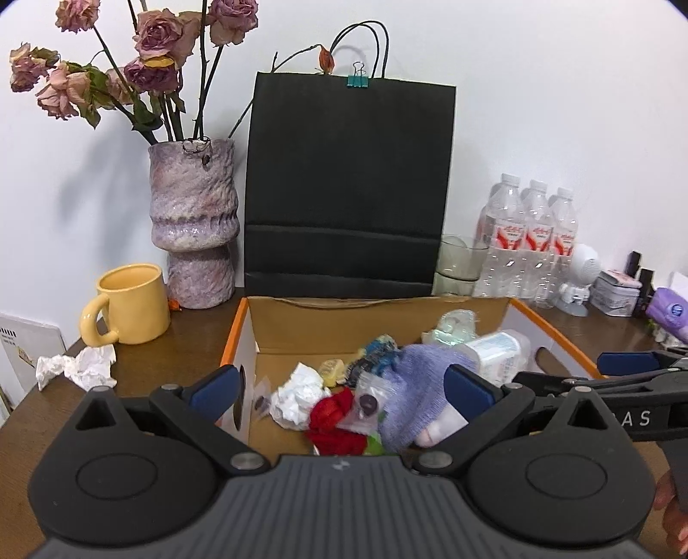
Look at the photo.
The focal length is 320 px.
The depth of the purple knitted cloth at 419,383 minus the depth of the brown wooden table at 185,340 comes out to -11.3 centimetres.
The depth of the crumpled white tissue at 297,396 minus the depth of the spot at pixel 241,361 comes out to -3.7 centimetres.
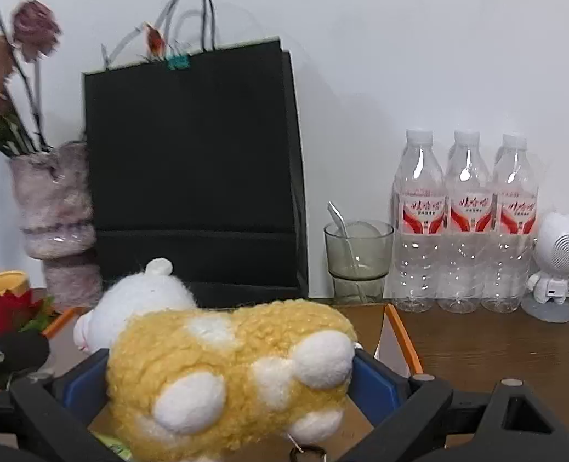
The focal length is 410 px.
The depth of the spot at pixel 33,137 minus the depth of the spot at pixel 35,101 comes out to 7.9 centimetres.
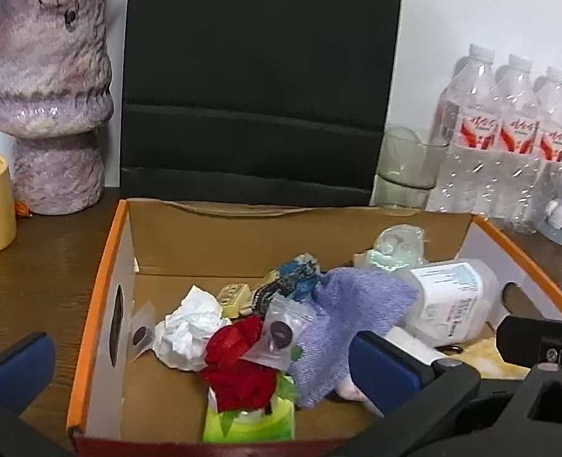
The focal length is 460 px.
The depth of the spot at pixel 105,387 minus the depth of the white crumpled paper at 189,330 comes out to -4.3 centimetres.
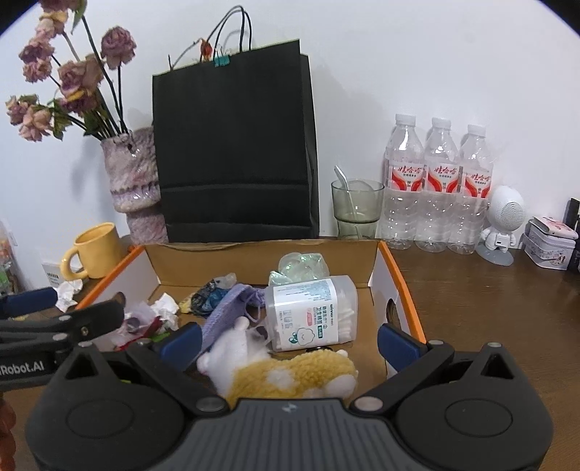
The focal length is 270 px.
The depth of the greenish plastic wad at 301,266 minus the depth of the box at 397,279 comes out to 5.4 centimetres.
